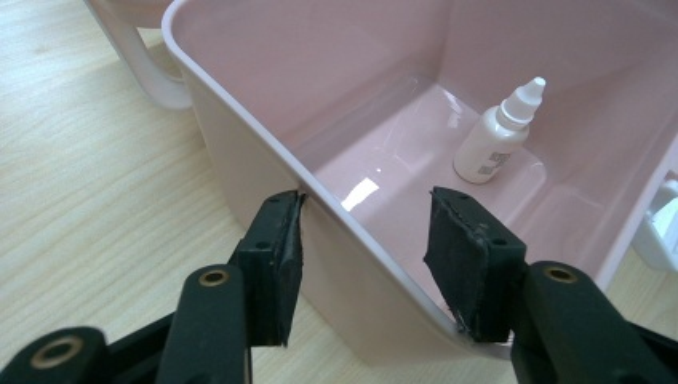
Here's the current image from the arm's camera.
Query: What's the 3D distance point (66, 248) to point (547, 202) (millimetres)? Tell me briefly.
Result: roughly 315 mm
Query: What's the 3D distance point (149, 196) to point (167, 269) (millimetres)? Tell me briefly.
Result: roughly 53 mm
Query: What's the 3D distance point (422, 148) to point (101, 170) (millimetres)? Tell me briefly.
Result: roughly 225 mm
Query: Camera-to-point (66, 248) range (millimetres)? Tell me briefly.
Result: Looks like 200 mm.
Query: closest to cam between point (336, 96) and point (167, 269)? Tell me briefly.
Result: The closer one is point (167, 269).
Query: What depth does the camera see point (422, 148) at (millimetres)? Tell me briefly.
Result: Around 265 mm.
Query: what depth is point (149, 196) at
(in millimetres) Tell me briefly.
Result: It's 223 mm away.
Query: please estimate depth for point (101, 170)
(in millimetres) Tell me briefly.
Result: 229 mm.
